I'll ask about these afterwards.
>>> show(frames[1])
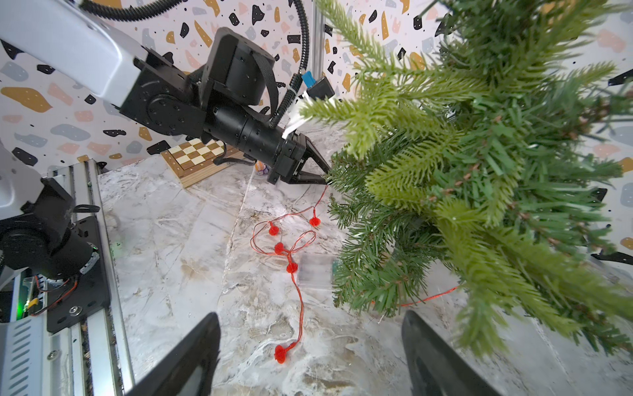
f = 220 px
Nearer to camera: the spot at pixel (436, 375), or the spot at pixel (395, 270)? the spot at pixel (436, 375)
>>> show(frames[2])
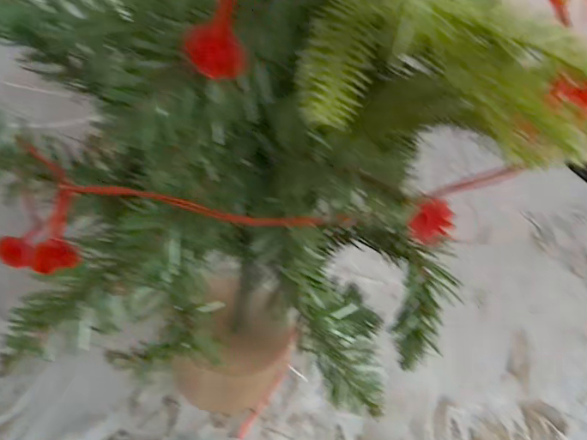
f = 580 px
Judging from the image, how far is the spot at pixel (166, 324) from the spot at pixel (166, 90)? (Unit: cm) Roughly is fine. around 10 cm
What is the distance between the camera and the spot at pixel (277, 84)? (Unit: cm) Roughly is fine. around 23 cm
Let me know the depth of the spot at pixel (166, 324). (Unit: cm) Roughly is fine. around 27 cm
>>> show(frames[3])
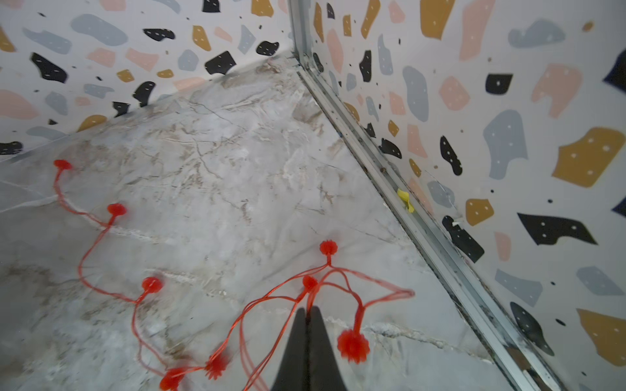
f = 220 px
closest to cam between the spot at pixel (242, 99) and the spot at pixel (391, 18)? the spot at pixel (391, 18)
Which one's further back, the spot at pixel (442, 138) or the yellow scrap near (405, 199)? the yellow scrap near (405, 199)
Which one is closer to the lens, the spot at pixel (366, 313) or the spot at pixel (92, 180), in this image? the spot at pixel (366, 313)
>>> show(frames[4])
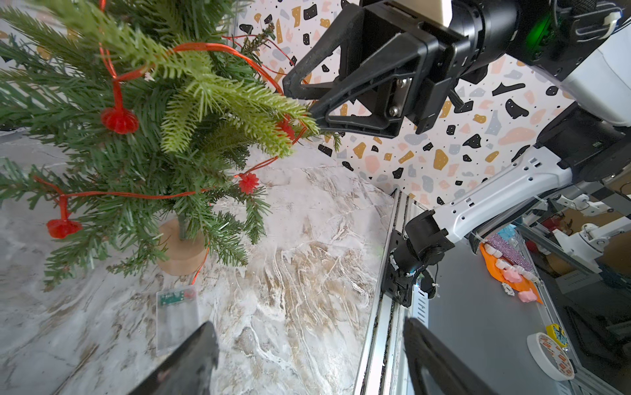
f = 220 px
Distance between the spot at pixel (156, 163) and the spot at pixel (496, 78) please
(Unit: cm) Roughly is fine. around 74 cm
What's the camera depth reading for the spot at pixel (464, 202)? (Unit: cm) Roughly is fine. around 42 cm
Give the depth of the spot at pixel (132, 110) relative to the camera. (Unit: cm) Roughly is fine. around 17 cm
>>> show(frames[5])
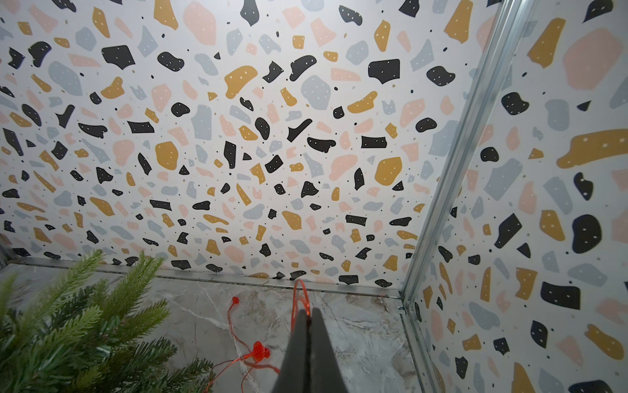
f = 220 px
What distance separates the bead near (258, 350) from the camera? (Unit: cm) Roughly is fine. around 47 cm
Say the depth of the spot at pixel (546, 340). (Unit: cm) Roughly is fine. around 29 cm
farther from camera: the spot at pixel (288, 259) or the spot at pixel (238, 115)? the spot at pixel (288, 259)
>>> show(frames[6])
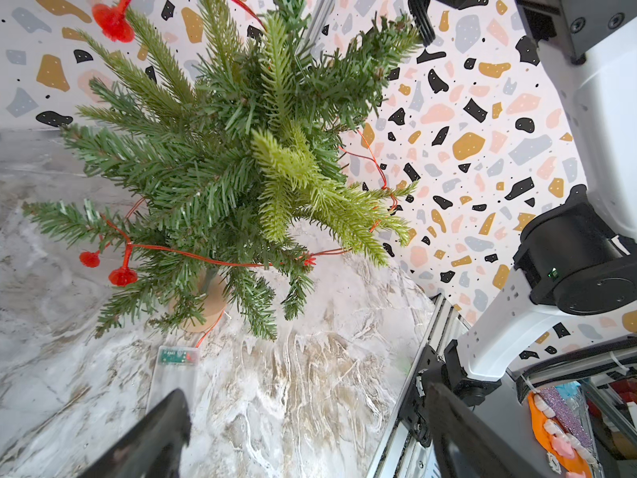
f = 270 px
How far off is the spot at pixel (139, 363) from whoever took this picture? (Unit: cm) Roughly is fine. around 32 cm
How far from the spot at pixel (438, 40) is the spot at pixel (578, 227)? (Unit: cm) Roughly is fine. around 54 cm
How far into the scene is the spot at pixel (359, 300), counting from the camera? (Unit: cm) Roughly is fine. around 60 cm
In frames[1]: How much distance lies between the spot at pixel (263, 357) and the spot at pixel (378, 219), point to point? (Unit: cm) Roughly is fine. around 24 cm
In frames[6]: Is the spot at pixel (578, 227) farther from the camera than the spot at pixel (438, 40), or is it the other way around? the spot at pixel (438, 40)
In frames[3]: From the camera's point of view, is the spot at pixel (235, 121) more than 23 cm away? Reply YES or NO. YES
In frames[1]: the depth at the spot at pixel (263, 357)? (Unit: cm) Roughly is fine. around 31 cm
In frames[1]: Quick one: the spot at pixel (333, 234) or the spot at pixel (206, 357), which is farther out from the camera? the spot at pixel (333, 234)
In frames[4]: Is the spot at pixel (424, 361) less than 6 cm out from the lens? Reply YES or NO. NO
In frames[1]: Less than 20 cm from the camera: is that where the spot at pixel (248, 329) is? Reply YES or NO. NO
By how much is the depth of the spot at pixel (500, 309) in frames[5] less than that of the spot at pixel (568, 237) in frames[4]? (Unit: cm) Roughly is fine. 67 cm
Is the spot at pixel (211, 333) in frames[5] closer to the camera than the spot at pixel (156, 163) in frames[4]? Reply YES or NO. NO
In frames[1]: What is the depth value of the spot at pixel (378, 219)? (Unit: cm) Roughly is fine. around 23 cm
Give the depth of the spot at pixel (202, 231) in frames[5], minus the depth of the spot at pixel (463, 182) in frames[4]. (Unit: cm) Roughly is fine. -9 cm
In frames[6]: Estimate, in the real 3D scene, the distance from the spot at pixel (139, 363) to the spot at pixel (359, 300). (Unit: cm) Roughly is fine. around 42 cm
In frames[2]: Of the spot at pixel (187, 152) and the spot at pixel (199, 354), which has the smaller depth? the spot at pixel (187, 152)
